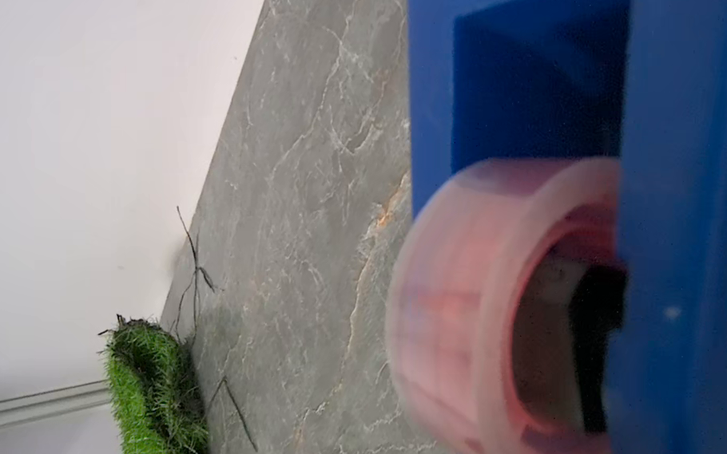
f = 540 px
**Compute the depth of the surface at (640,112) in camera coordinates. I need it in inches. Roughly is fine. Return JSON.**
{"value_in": 2}

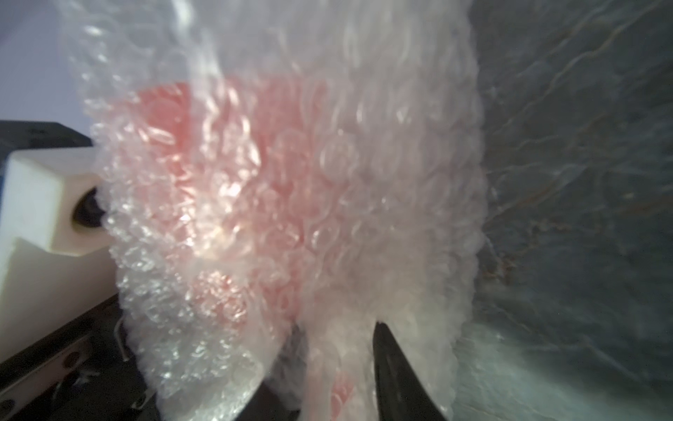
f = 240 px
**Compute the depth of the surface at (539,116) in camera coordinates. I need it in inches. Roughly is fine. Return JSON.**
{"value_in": 3}

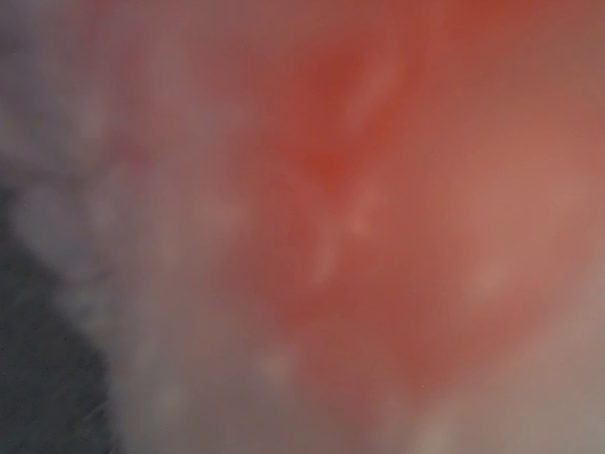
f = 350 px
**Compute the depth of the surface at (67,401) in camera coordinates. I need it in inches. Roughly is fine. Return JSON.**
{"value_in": 3}

